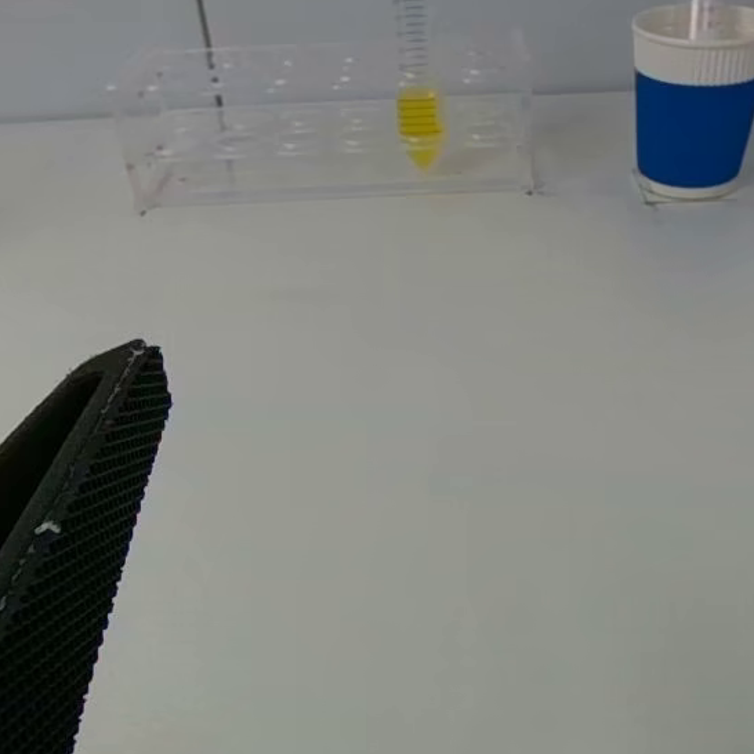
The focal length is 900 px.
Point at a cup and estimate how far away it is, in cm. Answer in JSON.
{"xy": [700, 66], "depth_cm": 45.8}
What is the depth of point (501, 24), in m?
0.645
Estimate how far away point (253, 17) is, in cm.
63.7
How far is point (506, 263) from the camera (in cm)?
46.3
